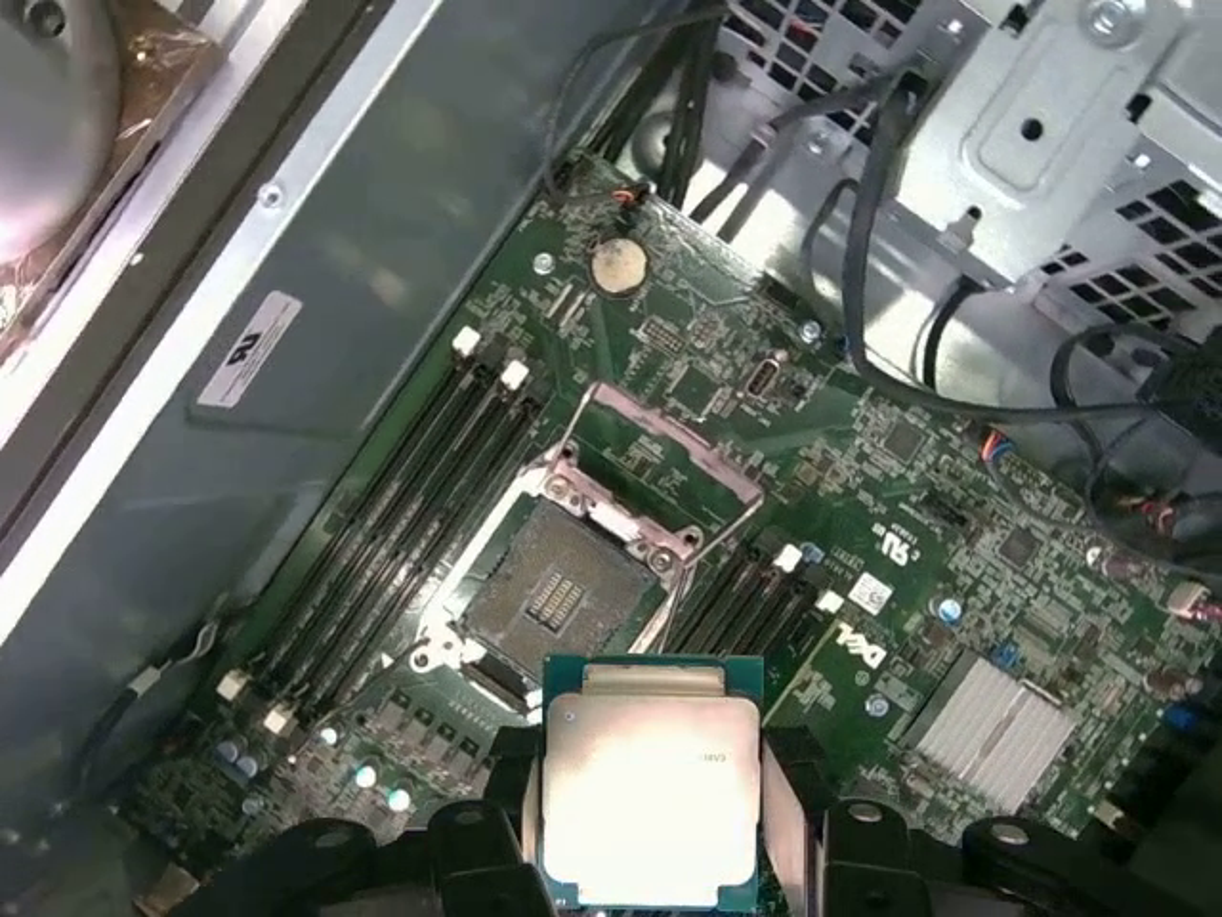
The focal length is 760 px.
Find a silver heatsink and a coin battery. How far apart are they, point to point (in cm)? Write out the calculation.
Silver heatsink: at (984, 725), depth ≈ 27.0 cm
Coin battery: at (617, 264), depth ≈ 27.4 cm
Gap in the image plane ≈ 21.3 cm
Depth gap = 27.4 − 27.0 = 0.4 cm
Straight-line distance = √(gap in the image plane² + depth gap²) = √(21.3² + 0.4²) = 21.3 cm
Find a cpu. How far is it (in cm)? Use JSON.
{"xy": [644, 795], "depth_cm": 14.7}
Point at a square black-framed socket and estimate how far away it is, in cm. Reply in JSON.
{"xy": [558, 581], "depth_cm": 27.9}
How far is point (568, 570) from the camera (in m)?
0.278
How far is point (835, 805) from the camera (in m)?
0.109
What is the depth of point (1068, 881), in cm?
9.1
